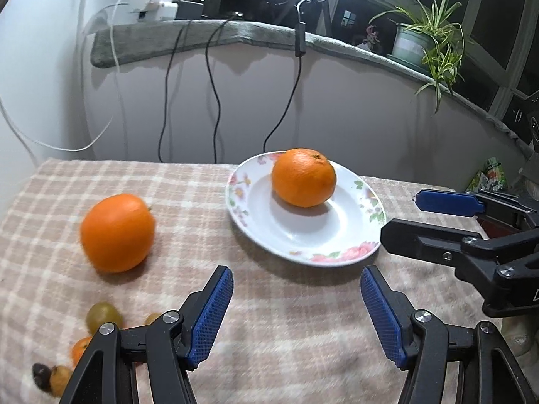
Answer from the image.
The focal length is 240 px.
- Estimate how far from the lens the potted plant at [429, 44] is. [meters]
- 0.397 meters
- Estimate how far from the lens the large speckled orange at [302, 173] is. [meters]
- 0.242 meters
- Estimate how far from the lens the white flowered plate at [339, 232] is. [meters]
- 0.261 meters
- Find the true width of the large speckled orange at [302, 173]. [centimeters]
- 7.1 centimeters
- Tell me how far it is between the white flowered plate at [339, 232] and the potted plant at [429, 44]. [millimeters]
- 511 millimeters
